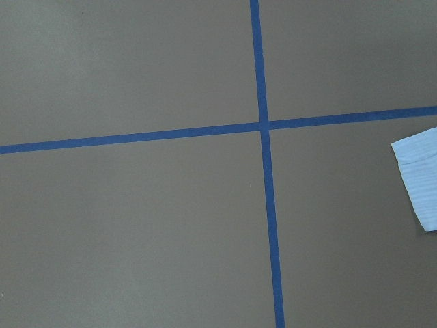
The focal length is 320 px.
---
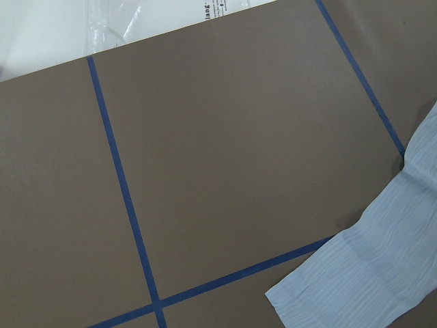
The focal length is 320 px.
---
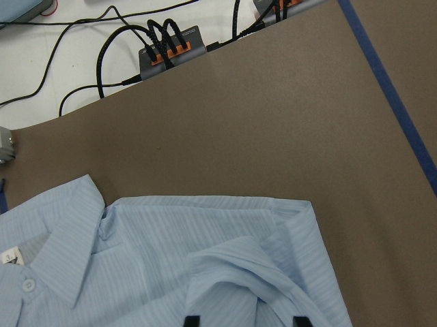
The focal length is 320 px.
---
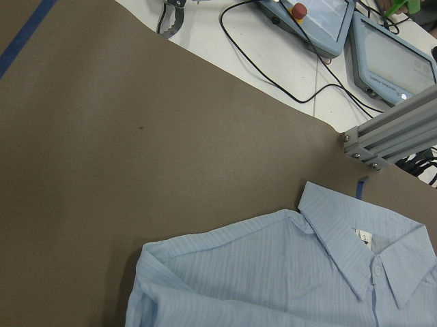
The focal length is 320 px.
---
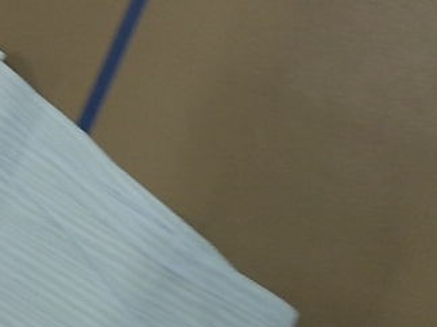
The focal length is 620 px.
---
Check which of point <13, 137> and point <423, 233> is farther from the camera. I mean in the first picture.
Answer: Point <13, 137>.
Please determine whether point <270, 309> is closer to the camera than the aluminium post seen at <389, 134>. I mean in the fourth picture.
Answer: Yep.
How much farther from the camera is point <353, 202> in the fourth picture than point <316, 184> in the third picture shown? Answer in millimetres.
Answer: 117 millimetres.
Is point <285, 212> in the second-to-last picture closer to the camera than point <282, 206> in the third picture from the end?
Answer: Nope.
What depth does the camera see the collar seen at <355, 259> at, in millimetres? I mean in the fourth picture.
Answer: About 356 millimetres.
